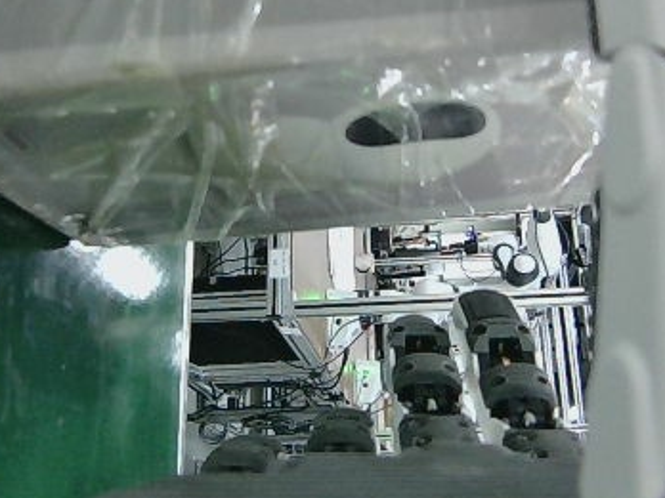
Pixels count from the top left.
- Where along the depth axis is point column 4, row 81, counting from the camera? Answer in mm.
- 110 millimeters
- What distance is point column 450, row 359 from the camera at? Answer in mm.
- 221 millimeters
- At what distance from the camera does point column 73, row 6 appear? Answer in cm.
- 11.1 centimeters
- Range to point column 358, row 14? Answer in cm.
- 9.8 centimeters
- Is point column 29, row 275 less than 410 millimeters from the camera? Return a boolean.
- True
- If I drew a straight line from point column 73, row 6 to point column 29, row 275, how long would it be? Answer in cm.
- 9.0 centimeters
